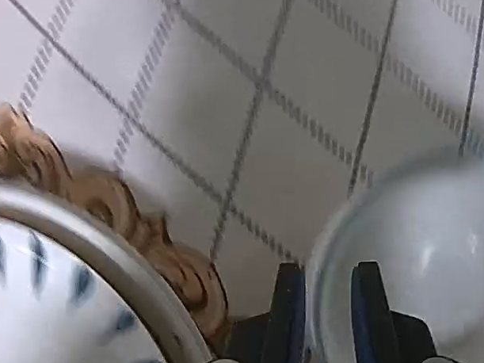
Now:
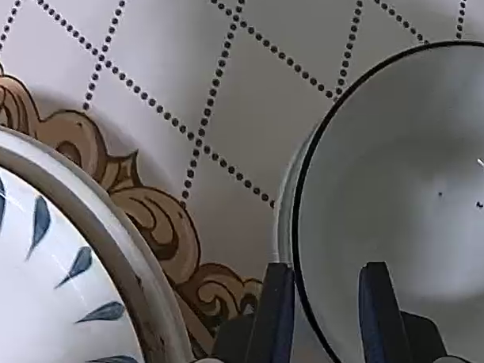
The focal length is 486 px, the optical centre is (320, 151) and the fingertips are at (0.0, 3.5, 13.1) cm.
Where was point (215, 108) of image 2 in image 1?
[243, 172]
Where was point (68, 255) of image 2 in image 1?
[105, 313]
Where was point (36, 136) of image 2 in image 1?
[69, 198]
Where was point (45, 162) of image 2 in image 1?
[80, 227]
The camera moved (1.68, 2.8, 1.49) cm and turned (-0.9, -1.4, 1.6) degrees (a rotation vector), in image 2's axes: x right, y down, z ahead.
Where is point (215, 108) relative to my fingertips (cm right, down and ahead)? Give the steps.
Match in image 1: (243, 172)
Lens distortion: small
Without the rotation = (243, 172) rotated by (0.9, 1.4, -1.6) degrees = (256, 166)
Shift in y = 166 - 108 = 58 px
Pixels from centre = 166 - 151 = 15 px
Depth = (focal length * move down - pixels from centre * move ahead) / shift = (486 * 2.8 - 15 * 1.49) / 58 = (1360.8 - 22.35) / 58 = 1338.45 / 58 = 23.1 cm
Right of the camera = (x - centre x) * depth / focal length = (215 - 320) * 23.1 / 486 = -5.0 cm
Down from the camera = (y - centre y) * depth / focal length = (108 - 151) * 23.1 / 486 = -2.0 cm
From the fingertips = (right, down, depth) - fingertips = (-5.0, -2.0, 23.1) - (0.0, 3.5, 13.1) = (-5.0, -5.5, 10.0) cm
Is that point where the fingertips would close? no
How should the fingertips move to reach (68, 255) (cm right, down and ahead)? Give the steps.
Match in image 1: (105, 313)
Lens distortion: too large to triangulate
Depth ≈ 16.8 cm
Right of the camera ≈ -9.8 cm
Down from the camera ≈ 4.1 cm
From the fingertips = (right, down, depth) - fingertips = (-9.8, 4.1, 16.8) - (0.0, 3.5, 13.1) = (-9.8, 0.6, 3.7) cm
Is that point where the fingertips would close? no
